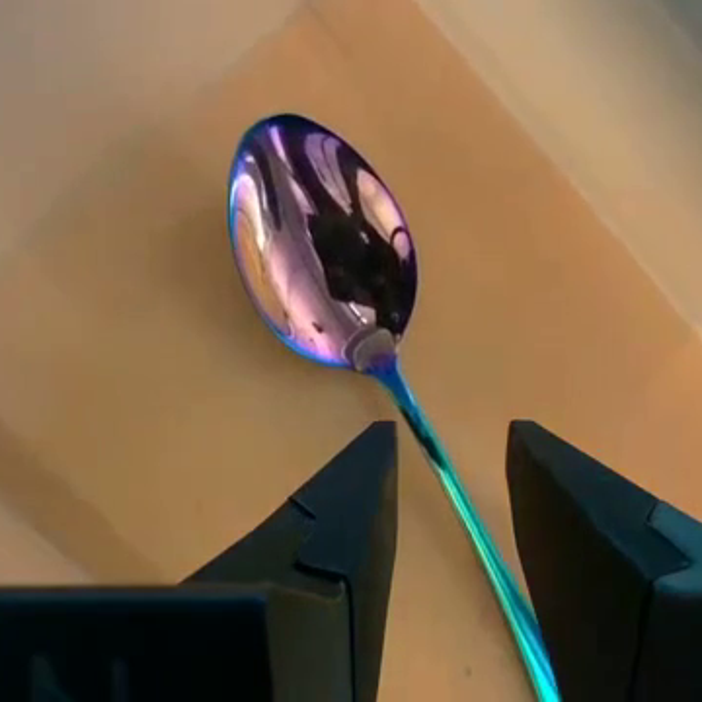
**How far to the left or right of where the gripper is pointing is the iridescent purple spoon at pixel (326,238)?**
left 2.8 cm

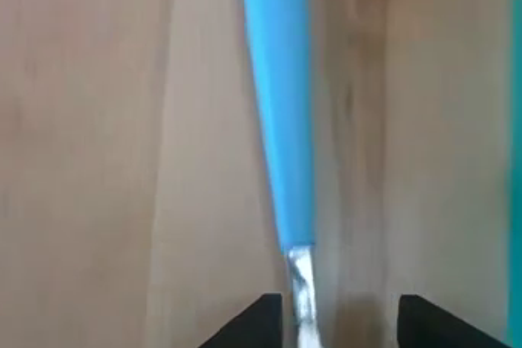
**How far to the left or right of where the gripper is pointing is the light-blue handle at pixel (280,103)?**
left 1.4 cm

